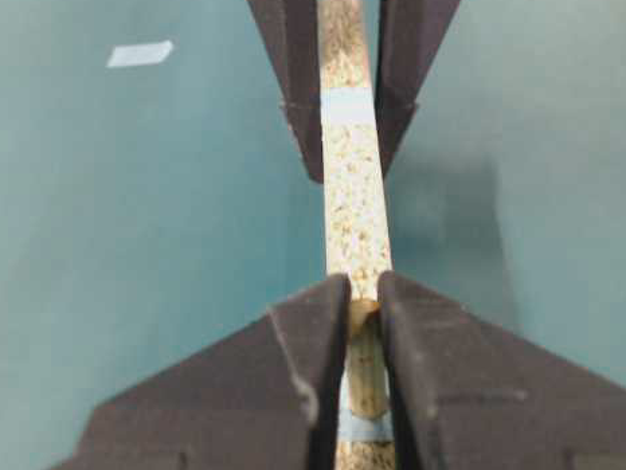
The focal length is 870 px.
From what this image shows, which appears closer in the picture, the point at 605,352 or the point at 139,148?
the point at 605,352

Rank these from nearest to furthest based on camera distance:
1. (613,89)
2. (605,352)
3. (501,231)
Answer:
(605,352), (501,231), (613,89)

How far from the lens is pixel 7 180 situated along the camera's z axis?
0.911 ft

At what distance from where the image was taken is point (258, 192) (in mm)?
259

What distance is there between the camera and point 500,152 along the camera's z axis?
0.258 m

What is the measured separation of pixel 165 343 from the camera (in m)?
0.222

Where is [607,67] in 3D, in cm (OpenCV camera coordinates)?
(9.6, -5.4, 28.2)

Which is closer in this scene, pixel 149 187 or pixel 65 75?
pixel 149 187

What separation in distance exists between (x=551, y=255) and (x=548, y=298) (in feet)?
0.049

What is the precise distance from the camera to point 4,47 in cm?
32.3

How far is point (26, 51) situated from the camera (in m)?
0.321

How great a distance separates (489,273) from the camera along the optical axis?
225 mm

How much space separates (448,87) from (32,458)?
0.547ft

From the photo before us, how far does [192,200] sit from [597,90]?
0.131 metres

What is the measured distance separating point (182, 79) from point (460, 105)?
0.096m

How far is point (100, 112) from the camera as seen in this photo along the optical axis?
0.971ft

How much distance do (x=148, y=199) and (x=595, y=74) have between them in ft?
0.481

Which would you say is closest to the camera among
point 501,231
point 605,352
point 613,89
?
point 605,352

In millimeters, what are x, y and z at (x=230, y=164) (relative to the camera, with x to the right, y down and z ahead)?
(-25, -22, 270)

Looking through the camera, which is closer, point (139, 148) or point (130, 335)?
point (130, 335)

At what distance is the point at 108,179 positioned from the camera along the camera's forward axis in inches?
10.75

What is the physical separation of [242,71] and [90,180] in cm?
6.5

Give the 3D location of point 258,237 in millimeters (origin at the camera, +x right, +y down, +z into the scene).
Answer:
(-15, 1, 246)
